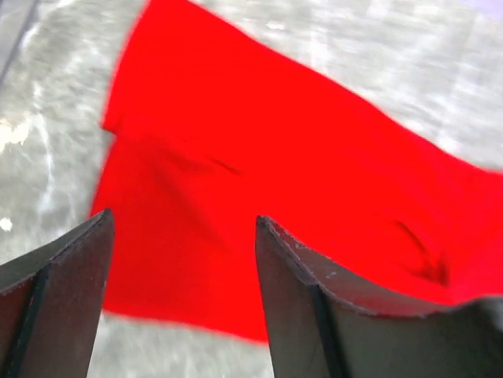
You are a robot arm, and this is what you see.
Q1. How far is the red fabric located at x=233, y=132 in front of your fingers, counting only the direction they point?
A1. The remaining forward travel before the fingers are even with the red fabric located at x=233, y=132 is 13.1 centimetres.

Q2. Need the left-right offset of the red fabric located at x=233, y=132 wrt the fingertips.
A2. The left/right displacement of the red fabric located at x=233, y=132 relative to the tool tip is 3.1 centimetres right.

